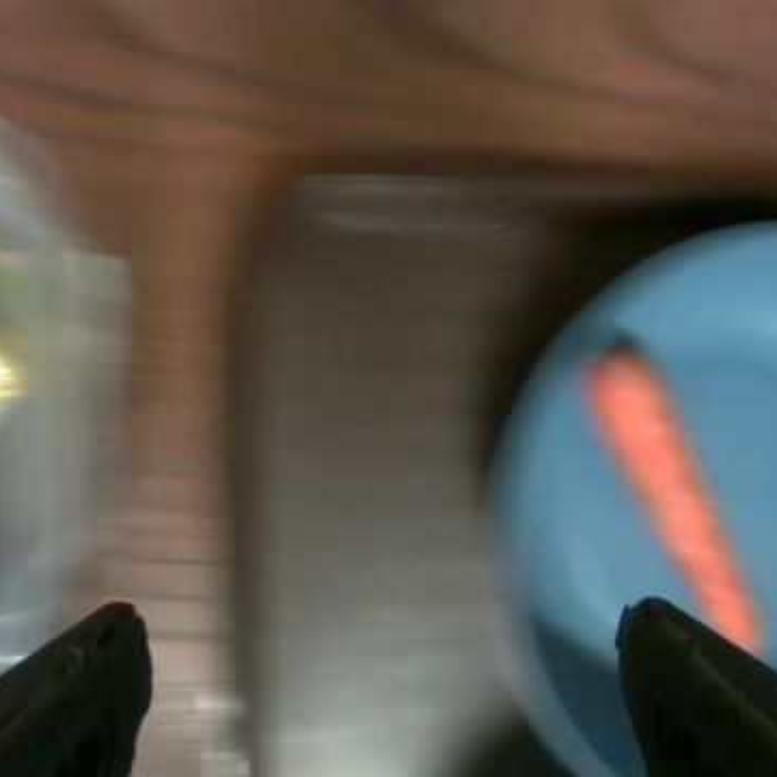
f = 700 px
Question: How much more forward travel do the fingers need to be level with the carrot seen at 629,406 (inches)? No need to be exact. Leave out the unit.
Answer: 6

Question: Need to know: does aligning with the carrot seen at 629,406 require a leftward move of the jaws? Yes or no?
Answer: no

